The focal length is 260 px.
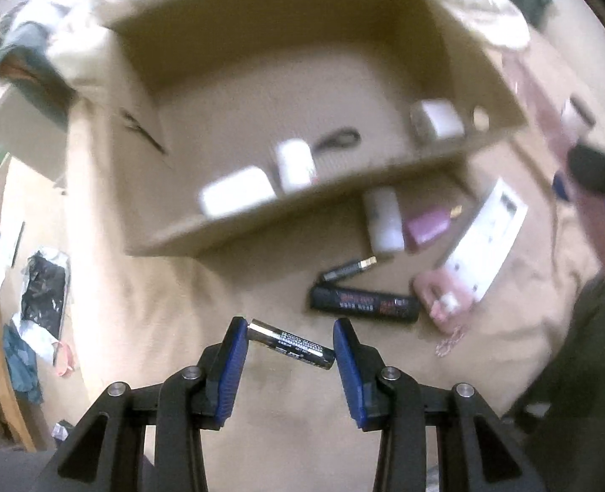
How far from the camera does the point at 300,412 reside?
0.528 feet

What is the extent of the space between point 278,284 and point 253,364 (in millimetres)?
62

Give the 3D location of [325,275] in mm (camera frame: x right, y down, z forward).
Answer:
(17, 21, 187)

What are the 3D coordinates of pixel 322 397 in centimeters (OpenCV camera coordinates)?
(1.5, 10.9, 16.4)

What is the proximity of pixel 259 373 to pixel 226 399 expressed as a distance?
10.5 cm

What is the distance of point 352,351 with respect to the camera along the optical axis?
0.094 metres

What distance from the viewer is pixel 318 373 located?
169 millimetres

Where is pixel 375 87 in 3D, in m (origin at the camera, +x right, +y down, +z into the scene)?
(0.077, -0.164, 0.225)

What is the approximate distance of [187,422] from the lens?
5.2cm

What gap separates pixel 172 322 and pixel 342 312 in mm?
130

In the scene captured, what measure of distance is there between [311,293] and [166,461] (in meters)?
0.148

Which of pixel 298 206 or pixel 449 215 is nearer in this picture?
pixel 298 206

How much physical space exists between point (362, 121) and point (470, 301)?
0.593 ft

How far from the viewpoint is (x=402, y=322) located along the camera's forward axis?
175 mm

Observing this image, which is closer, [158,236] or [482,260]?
[158,236]

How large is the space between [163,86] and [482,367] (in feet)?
1.279

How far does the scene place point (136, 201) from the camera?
11.4cm

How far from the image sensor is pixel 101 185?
214 millimetres

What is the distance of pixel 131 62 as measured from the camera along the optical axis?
0.454 ft

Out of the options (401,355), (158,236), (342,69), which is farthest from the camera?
(342,69)

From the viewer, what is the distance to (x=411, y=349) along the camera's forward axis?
172mm

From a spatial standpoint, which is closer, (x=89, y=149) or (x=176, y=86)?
(x=176, y=86)

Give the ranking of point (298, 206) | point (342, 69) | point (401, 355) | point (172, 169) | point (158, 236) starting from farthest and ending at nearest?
point (342, 69), point (172, 169), point (401, 355), point (298, 206), point (158, 236)
